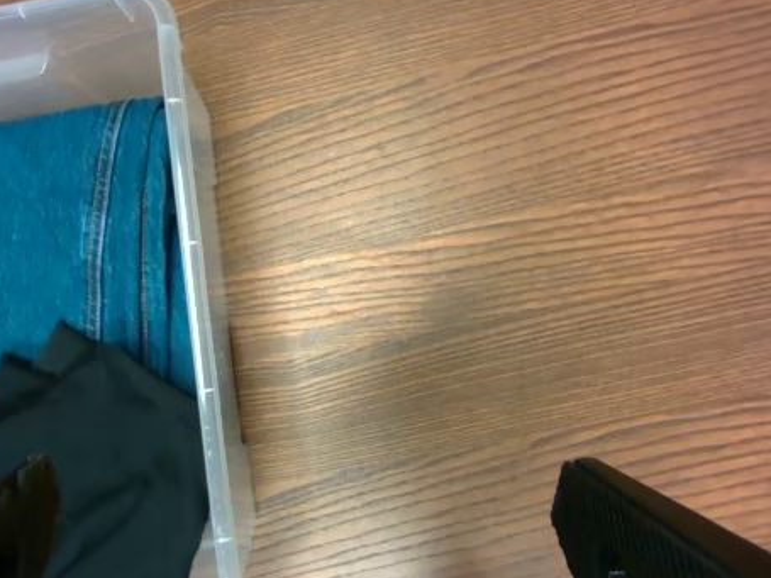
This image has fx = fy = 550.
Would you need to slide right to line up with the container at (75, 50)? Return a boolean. false
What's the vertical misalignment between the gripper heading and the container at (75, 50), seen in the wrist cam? Jog 6.3 centimeters up.
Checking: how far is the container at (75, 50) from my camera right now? Roughly 34.5 centimeters from the viewpoint.
